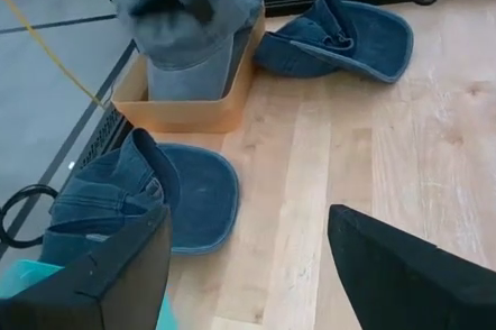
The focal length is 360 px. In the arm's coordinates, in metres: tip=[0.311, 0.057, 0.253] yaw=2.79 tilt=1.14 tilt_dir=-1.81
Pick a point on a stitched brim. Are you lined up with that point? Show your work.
Stitched brim: pixel (204, 216)
Where the gripper would land if it went straight down: below the picture
Error right in the picture ≈ -0.083 m
Error up in the picture ≈ 0.180 m
Picture right, in the arm's axes = (cos(yaw), sin(yaw)) = (cos(2.79), sin(2.79)) = (-0.939, 0.344)
Picture up, in the arm's axes = (-sin(yaw), cos(yaw)) = (-0.344, -0.939)
Move = error right * picture right + error up * picture up = -0.083 * (-0.939, 0.344) + 0.180 * (-0.344, -0.939) = (0.016, -0.198) m
Goal = tip + move = (0.311, 0.057) + (0.016, -0.198) = (0.327, -0.141) m
Length of the move = sqrt(0.016^2 + (-0.198)^2) = 0.199 m
Lined up (within 0.02 m)? 0.199 >= 0.02, so no
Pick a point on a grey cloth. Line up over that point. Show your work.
Grey cloth: pixel (190, 49)
Where the gripper would land if it went straight down: below the picture
Error right in the picture ≈ -0.078 m
Error up in the picture ≈ 0.382 m
Picture right, in the arm's axes = (cos(yaw), sin(yaw)) = (cos(2.79), sin(2.79)) = (-0.939, 0.344)
Picture up, in the arm's axes = (-sin(yaw), cos(yaw)) = (-0.344, -0.939)
Move = error right * picture right + error up * picture up = -0.078 * (-0.939, 0.344) + 0.382 * (-0.344, -0.939) = (-0.058, -0.386) m
Goal = tip + move = (0.311, 0.057) + (-0.058, -0.386) = (0.253, -0.329) m
Length of the move = sqrt((-0.058)^2 + (-0.386)^2) = 0.390 m
Lined up already (within 0.02 m)? 0.390 >= 0.02, so no
